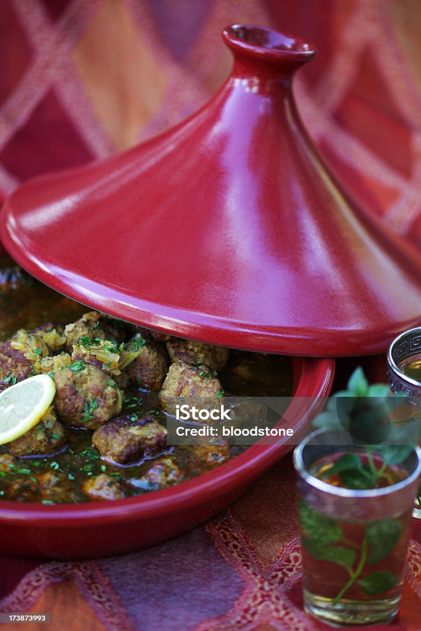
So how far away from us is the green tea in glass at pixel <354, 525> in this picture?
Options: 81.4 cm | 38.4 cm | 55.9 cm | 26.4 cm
55.9 cm

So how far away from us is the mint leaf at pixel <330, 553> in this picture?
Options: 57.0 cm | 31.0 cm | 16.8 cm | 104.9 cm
57.0 cm

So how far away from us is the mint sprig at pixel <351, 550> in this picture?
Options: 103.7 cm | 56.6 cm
56.6 cm

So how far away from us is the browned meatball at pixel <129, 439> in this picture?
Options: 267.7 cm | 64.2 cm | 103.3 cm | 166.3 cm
64.2 cm

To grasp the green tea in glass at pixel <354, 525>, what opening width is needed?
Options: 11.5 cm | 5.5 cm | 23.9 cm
5.5 cm

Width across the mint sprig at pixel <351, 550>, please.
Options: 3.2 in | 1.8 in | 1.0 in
1.8 in

